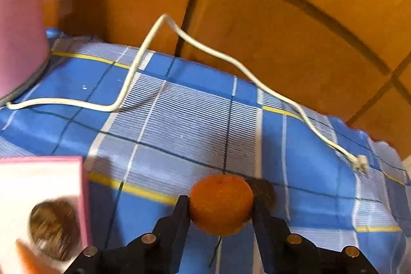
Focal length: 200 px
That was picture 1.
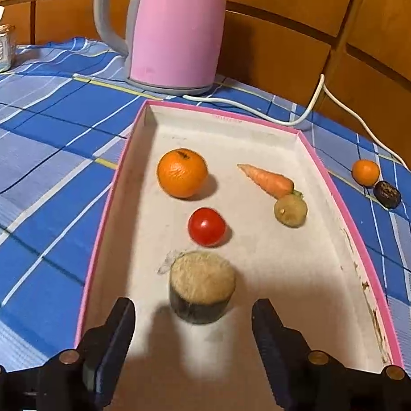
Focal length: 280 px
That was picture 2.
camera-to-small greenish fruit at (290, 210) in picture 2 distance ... 0.212m
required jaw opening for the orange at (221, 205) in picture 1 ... 0.035m
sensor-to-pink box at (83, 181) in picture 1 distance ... 0.125m
